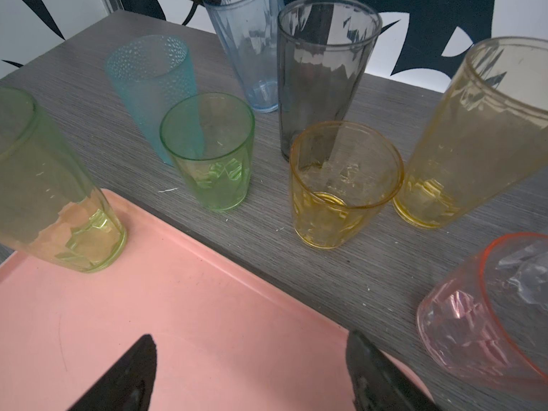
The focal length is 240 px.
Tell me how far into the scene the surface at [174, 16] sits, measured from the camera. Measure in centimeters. Depth: 52.7 cm.
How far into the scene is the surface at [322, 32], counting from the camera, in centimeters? Somewhere near 23.9 cm.
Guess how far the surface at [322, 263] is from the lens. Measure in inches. It's 9.5 in away.
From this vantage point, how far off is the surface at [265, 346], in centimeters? Around 19.9 cm.
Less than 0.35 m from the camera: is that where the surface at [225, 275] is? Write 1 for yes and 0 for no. 1
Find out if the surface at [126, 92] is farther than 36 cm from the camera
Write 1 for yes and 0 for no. 0
